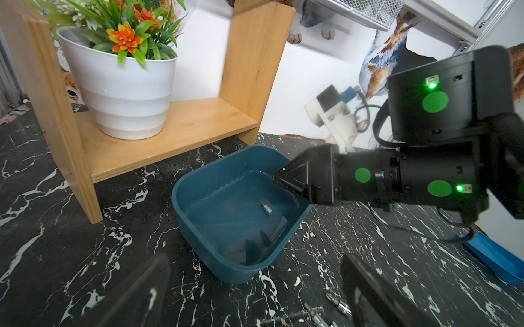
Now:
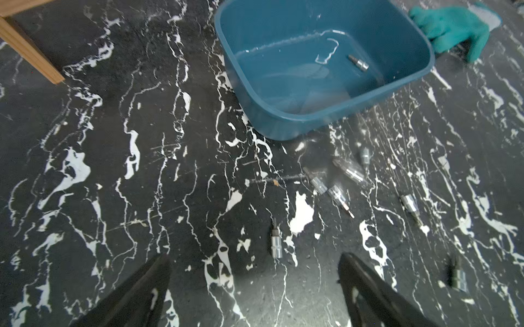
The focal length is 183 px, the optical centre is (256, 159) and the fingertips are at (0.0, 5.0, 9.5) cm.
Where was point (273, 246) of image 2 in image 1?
out of view
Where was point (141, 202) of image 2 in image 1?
out of view
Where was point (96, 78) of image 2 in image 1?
[129, 219]
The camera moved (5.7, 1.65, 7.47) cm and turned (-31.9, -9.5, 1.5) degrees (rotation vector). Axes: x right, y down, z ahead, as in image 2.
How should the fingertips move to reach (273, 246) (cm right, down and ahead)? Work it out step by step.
Same point in image 1: out of view, so can't triangulate
Estimated depth ≈ 17.5 cm
Right of the camera ≈ 1.7 cm
Down from the camera ≈ 7.8 cm
From the fingertips = (right, down, depth) - fingertips = (1.7, 7.8, 17.5) - (0.0, 5.0, 9.5) = (1.7, 2.8, 8.0) cm
Is that point where the fingertips would close? no
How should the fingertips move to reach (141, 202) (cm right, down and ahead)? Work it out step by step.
Same point in image 1: out of view, so can't triangulate
Estimated depth ≈ 17.9 cm
Right of the camera ≈ -11.2 cm
Down from the camera ≈ 4.0 cm
From the fingertips = (right, down, depth) - fingertips = (-11.2, 4.0, 17.9) - (0.0, 5.0, 9.5) = (-11.2, -1.0, 8.4) cm
Is that point where the fingertips would close? no
